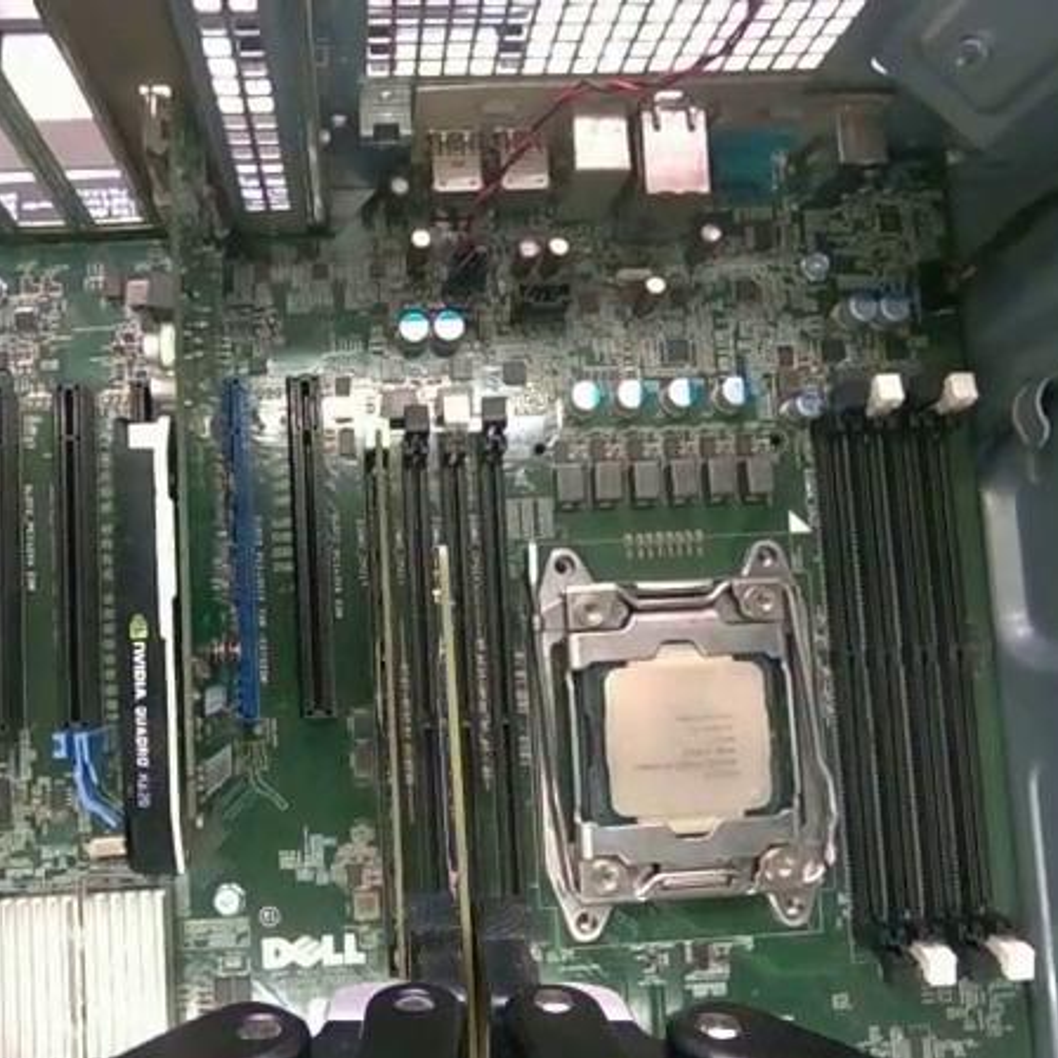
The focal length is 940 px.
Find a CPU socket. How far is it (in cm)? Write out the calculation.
Position in the image: (686, 733)
Opposite edges: (672, 581), (693, 895)
Size in pixels = sqrt((693 - 672)**2 + (895 - 581)**2) = 315 px
True size ~ 8.2 cm
Distance from the camera = focal length * true size / size in pixels = 940 * 8.2 / 315 = 24.5 cm
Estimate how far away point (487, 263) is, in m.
0.255
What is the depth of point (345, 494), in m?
0.253
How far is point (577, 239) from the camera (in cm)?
26.1
